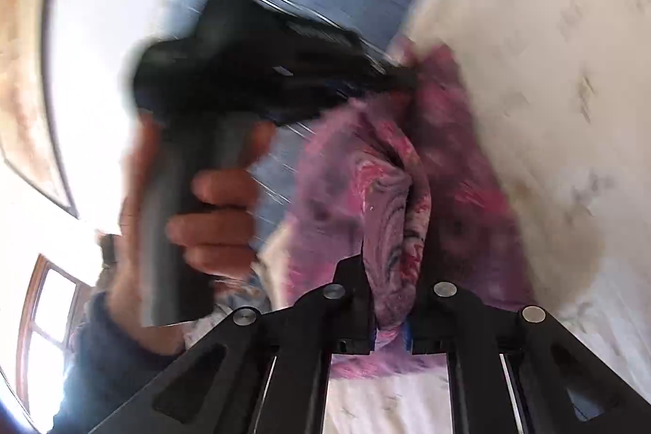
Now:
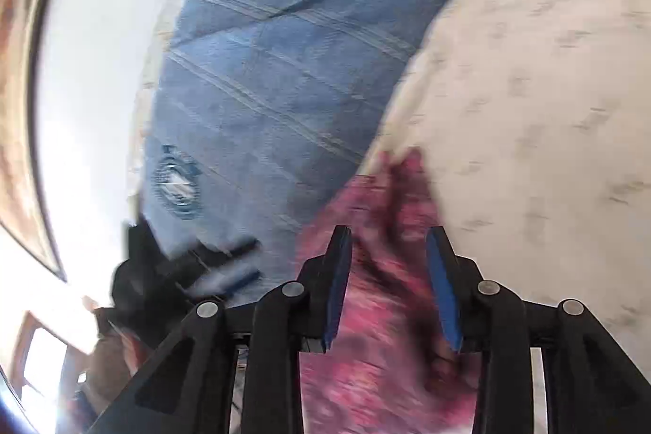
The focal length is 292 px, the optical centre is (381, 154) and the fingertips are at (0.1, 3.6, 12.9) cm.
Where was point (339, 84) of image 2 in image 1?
out of view
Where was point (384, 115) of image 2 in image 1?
[411, 6]
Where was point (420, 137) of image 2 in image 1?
[450, 24]
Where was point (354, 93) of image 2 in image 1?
out of view
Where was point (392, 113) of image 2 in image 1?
[419, 5]
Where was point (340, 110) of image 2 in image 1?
[365, 6]
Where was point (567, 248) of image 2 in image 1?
[620, 124]
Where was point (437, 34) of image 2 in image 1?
out of view
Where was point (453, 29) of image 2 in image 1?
out of view
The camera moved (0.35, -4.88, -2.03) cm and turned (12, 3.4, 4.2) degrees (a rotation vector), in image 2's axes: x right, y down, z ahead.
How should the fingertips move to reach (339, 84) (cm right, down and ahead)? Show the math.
Match in image 1: out of view, so can't triangulate
Depth by eye ≈ 35.4 cm
Right of the camera ≈ -5.2 cm
Down from the camera ≈ -8.8 cm
Offset = (right, down, depth) − fingertips = (-5.2, -8.8, 35.4) − (0.1, 3.6, 12.9) = (-5.3, -12.4, 22.5) cm
If I closed now, would that point be between the fingertips? no
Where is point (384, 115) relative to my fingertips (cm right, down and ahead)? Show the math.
Match in image 1: (411, 6)
Lens distortion: too large to triangulate
Depth by eye ≈ 36.4 cm
Right of the camera = (x − centre x) × depth / focal length = (384 − 381) × 36.4 / 292 = 0.4 cm
Down from the camera = (y − centre y) × depth / focal length = (115 − 154) × 36.4 / 292 = -4.9 cm
Offset = (right, down, depth) − fingertips = (0.4, -4.9, 36.4) − (0.1, 3.6, 12.9) = (0.3, -8.5, 23.5) cm
If I closed now, would that point be between the fingertips? no
